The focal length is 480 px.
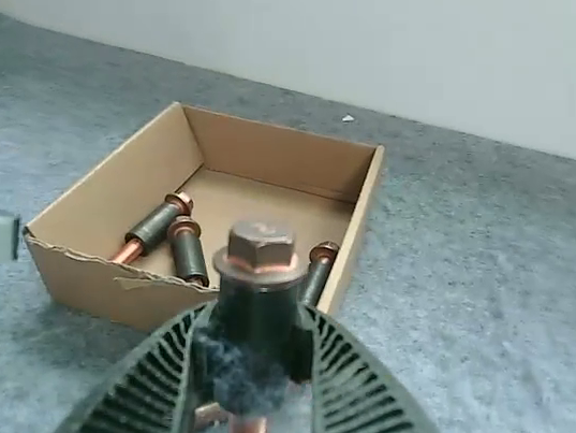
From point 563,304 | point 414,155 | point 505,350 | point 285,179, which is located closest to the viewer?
point 505,350

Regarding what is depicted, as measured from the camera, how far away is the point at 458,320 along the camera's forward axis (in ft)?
0.889

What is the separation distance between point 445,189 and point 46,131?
335 millimetres

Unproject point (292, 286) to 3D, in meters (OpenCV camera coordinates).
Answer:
(0.001, 0.015, 0.101)

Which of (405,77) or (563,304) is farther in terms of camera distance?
(405,77)

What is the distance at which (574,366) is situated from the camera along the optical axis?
9.83 inches

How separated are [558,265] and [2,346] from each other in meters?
0.326

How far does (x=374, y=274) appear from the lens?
0.974 ft

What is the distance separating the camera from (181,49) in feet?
1.764

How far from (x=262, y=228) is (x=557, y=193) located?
1.152 ft

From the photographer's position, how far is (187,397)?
3.61 inches

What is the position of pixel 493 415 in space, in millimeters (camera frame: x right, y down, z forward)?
(96, 93, 226)

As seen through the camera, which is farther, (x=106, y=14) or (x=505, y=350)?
(x=106, y=14)

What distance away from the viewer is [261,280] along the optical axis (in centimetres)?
9.7

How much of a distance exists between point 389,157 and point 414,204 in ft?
0.215

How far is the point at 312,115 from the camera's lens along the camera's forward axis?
46.2cm

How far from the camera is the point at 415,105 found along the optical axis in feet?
1.491

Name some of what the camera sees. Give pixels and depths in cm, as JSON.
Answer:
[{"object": "held bolt", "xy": [254, 251], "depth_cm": 9.6}, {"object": "cardboard box", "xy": [89, 274], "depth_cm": 23.4}]
